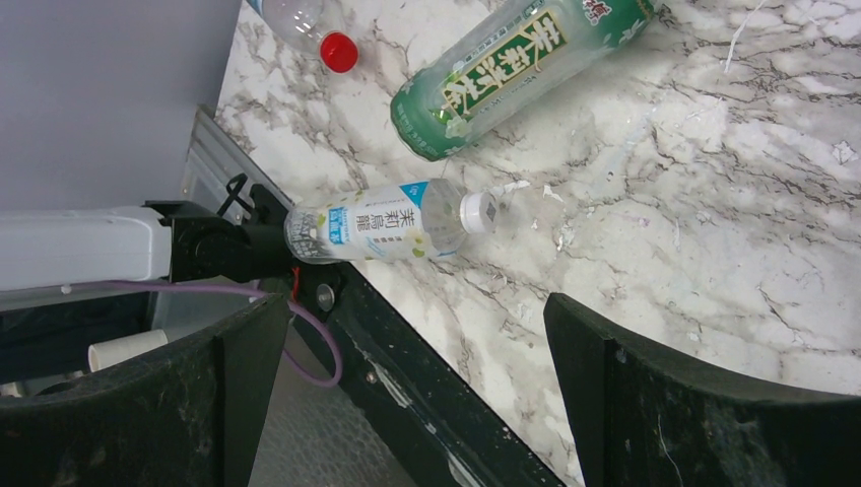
If you crop this photo a little at a time from the top edge, which of the green bottle at (542, 38) or the white bottle at (410, 220) gets cut off first? Answer: The green bottle.
An arrow drawn on the photo from the white bottle at (410, 220) to the green bottle at (542, 38) points which way horizontally, left or right? Answer: Right.
Of the white bottle at (410, 220) or the green bottle at (542, 38), which would a left-moving sweep hit last? Answer: The white bottle.
